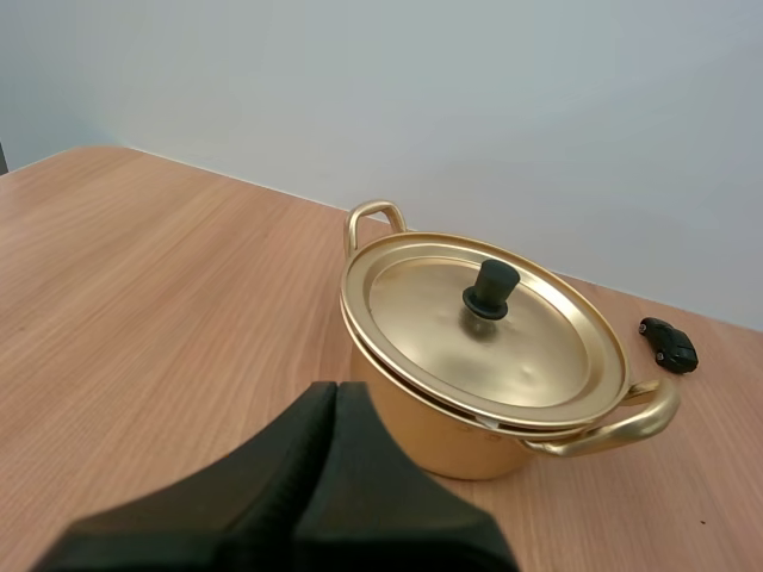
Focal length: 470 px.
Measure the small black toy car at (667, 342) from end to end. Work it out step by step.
True span ≈ 5.8 cm
Endpoints: (654, 318), (685, 372)
Span in pixels = √((685 - 654)² + (372 - 318)²) = 62 px
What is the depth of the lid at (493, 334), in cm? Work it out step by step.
True span ≈ 15.2 cm
Endpoints: (345, 273), (626, 389)
Span in pixels = √((626 - 345)² + (389 - 273)²) = 304 px
Distance = focal length · true span / span in pixels = 470 · 15.2 / 304 = 23.5 cm
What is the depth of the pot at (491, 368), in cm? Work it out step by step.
True span ≈ 14.4 cm
Endpoints: (341, 308), (649, 436)
Span in pixels = √((649 - 341)² + (436 - 308)²) = 334 px
Distance = focal length · true span / span in pixels = 470 · 14.4 / 334 = 20.3 cm
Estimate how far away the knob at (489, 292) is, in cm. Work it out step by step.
True span ≈ 3.1 cm
Endpoints: (478, 316), (504, 264)
Span in pixels = √((504 - 478)² + (316 - 264)²) = 58 px
Distance = focal length · true span / span in pixels = 470 · 3.1 / 58 = 25.1 cm
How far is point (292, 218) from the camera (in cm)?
45.2
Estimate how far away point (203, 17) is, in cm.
40.7
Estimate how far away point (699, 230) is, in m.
0.451
